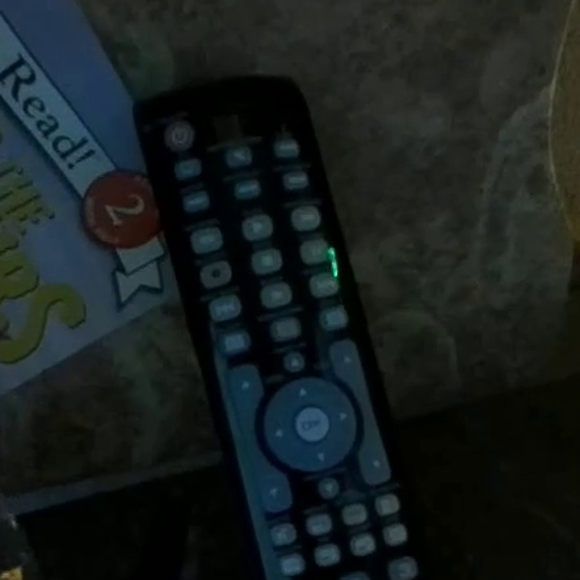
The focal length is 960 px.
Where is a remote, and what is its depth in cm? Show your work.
Position in the image: (276, 318)
Edges: (220, 438), (383, 395)
Size in pixels = √((383 - 220)² + (438 - 395)²) = 169 px
Actual size ≈ 4.6 cm
Distance = focal length · actual size / size in pixels = 960 · 4.6 / 169 = 26.1 cm
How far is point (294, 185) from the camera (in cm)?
26.5
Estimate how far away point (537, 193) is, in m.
0.338
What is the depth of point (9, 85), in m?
0.270
